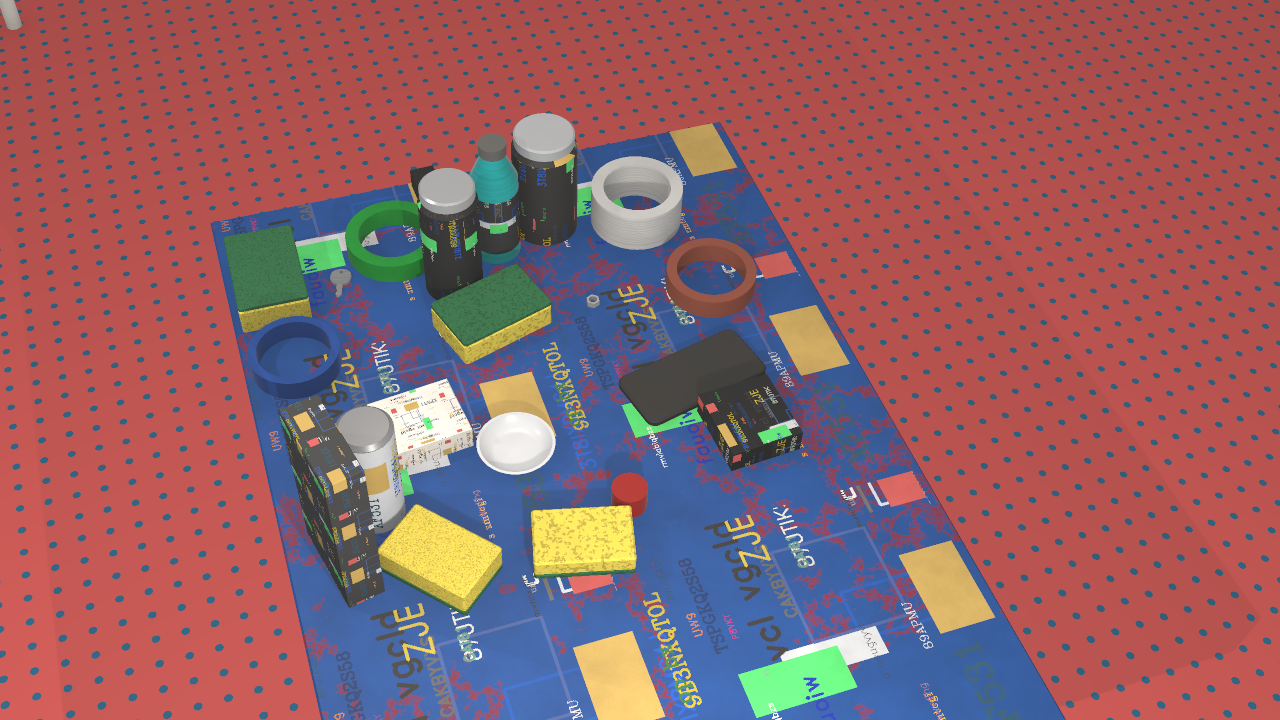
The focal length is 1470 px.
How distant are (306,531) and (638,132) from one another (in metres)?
1.476

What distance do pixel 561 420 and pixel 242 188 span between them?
1297 millimetres

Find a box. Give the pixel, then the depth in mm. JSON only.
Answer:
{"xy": [427, 423], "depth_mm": 1442}

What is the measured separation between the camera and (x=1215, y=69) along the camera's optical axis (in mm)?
2897

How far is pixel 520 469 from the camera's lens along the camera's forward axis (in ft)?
4.718

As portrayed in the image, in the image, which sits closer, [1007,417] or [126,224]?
[1007,417]

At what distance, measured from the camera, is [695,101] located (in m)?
2.773

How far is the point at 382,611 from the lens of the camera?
1.334 meters

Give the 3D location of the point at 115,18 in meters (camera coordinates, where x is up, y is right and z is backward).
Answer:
(0.668, -1.026, -2.873)

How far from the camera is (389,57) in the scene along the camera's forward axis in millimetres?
2825

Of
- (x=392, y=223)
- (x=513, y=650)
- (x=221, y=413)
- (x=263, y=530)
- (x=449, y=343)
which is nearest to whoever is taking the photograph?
(x=513, y=650)

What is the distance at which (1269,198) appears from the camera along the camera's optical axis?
2653mm

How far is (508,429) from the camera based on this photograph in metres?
1.471

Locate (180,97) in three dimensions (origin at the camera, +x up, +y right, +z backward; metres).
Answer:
(0.487, -0.852, -2.724)

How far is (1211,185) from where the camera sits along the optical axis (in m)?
2.670

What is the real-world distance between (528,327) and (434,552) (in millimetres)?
307

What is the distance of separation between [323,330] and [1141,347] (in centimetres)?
144.6

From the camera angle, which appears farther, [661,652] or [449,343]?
[449,343]
